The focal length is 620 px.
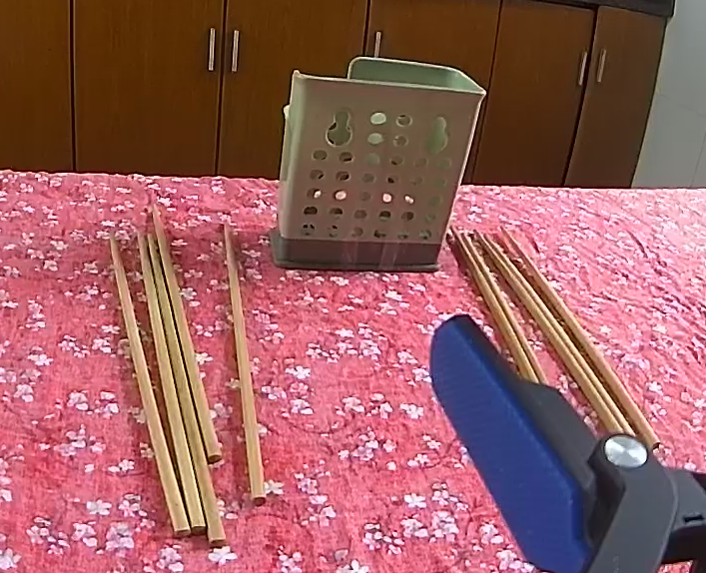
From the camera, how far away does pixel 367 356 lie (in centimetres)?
38.4

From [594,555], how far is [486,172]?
1942 mm

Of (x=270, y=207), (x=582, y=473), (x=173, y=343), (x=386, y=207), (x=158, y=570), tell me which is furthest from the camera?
(x=270, y=207)

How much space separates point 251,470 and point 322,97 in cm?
23.4

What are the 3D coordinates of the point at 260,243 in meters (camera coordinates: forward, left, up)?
(0.480, 0.073, 0.034)

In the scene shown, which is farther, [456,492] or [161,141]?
[161,141]

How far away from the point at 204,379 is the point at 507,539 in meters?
0.189

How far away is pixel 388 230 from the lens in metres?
0.457

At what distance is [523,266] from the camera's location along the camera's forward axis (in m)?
0.515

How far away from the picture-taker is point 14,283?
1.216 ft

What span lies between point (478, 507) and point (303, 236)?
23.7cm

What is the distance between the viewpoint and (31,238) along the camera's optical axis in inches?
16.50

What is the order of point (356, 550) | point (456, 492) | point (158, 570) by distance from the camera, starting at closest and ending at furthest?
point (158, 570)
point (356, 550)
point (456, 492)

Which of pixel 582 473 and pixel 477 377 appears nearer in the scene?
pixel 582 473

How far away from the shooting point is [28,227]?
0.428m

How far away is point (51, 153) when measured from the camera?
1437mm

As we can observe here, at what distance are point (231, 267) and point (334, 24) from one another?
1.255 m

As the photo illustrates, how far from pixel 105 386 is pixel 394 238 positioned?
0.784ft

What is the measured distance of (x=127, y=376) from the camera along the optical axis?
0.328m

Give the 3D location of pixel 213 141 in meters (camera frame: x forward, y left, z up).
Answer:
(1.569, 0.369, 0.386)

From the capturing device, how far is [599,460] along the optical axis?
8.2cm

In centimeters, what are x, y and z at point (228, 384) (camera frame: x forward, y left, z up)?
(34.1, 6.8, -5.6)

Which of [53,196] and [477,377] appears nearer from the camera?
[477,377]
